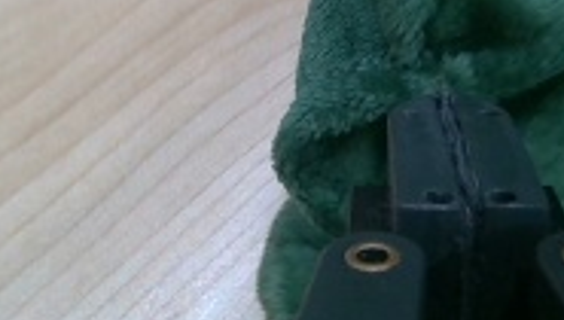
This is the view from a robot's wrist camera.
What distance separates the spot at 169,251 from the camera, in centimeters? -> 17.9
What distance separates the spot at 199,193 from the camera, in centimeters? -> 18.6
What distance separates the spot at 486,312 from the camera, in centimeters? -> 7.9
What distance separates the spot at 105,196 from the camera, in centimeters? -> 18.5
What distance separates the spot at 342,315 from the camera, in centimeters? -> 6.2
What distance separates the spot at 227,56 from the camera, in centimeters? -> 20.4
